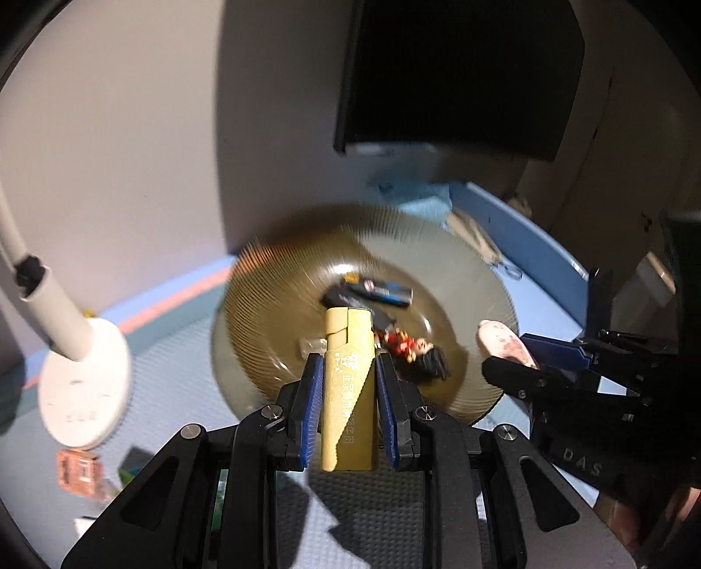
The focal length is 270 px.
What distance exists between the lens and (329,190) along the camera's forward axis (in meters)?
0.38

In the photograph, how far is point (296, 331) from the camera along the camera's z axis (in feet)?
0.85

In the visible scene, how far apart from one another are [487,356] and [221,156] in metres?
0.31

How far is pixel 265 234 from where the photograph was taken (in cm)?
25.1

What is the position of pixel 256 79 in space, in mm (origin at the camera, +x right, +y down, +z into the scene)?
(-94, -218, 201)

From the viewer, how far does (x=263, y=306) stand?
0.24m

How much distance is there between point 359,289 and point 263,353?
133mm

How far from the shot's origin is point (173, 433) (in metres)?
0.17

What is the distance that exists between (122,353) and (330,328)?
0.23 meters

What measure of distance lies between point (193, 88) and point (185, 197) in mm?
121

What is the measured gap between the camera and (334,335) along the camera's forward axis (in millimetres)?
122

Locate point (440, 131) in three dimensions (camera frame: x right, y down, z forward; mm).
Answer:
(111, -193, 268)

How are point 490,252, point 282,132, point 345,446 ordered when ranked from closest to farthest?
point 345,446 → point 282,132 → point 490,252

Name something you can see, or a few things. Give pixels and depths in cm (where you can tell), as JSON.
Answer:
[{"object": "ribbed amber glass bowl", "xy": [272, 280]}, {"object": "gold lighter", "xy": [348, 385], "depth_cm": 10.7}]

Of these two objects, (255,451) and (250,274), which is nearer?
(255,451)

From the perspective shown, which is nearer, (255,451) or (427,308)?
(255,451)

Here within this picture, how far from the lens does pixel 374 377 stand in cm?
11.0

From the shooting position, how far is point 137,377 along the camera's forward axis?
195 millimetres
